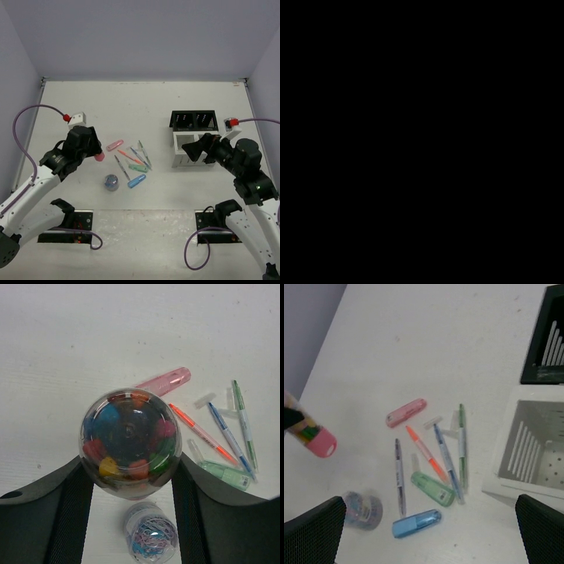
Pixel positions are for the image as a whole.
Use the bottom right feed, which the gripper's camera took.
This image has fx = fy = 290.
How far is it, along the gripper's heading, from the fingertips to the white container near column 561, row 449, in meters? 0.141 meters forward.
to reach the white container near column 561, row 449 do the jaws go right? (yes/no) yes
